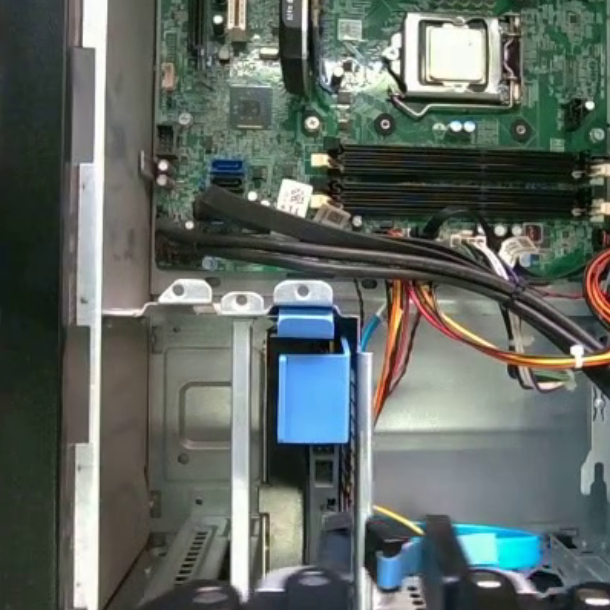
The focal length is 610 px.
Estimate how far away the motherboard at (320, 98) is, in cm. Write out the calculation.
True size ≈ 24.5 cm
Opposite edges: (157, 98), (607, 98)
Size in the image = 607 − 157 = 450 px
Distance = focal length × true size / size in the image = 610 × 24.5 / 450 = 33.2 cm
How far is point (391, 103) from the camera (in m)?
0.324
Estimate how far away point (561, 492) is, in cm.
34.5
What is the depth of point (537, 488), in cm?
34.4
